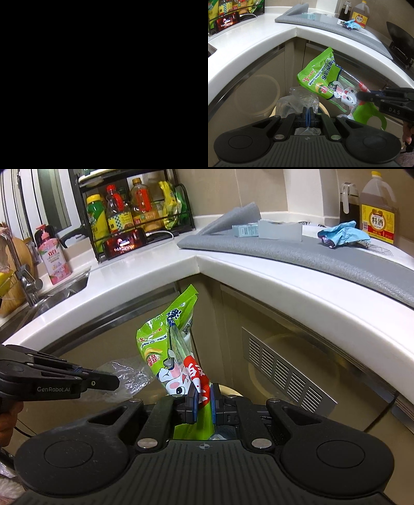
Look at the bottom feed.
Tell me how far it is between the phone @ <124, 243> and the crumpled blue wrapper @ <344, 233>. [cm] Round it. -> 68 centimeters
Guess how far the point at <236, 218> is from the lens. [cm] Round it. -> 46 centimeters
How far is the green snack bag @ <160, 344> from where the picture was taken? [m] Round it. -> 0.18 meters
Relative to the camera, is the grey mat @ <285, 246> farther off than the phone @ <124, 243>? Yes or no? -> No
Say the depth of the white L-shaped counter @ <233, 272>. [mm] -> 281 millimeters
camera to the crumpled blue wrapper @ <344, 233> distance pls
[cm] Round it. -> 29 centimeters
